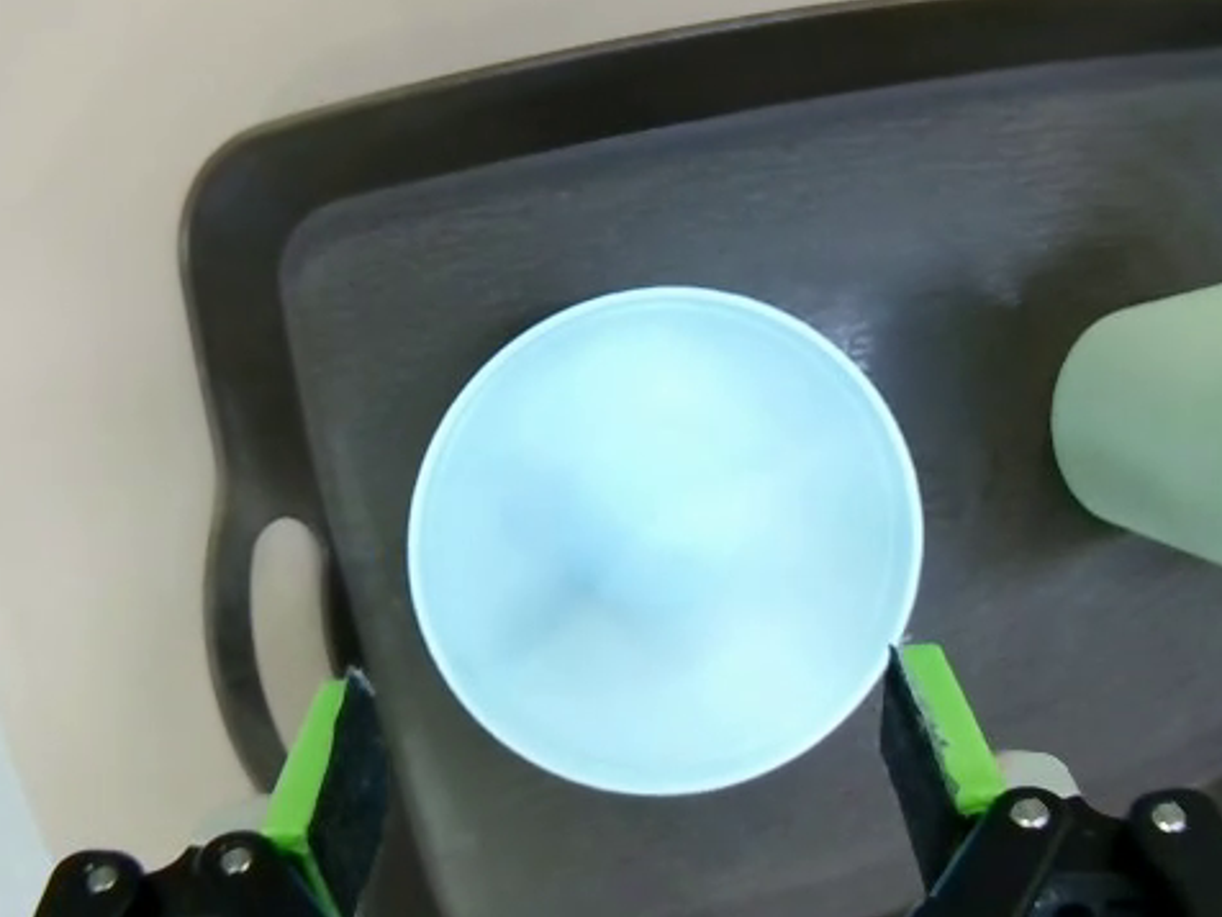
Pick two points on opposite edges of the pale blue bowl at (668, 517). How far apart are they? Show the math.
Real size ≈ 12.1 cm
Edges: (664, 288), (664, 792)
Size in the image = 792 − 288 = 504 px
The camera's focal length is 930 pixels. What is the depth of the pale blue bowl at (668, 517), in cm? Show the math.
Depth = focal length × real size ÷ size in the image = 930 × 12.1 ÷ 504 = 22.3 cm
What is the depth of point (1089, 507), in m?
0.257
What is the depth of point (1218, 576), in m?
0.278
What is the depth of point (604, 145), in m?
0.249
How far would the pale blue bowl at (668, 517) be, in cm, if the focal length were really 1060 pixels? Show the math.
Depth = focal length × real size ÷ size in the image = 1060 × 12.1 ÷ 504 = 25.4 cm
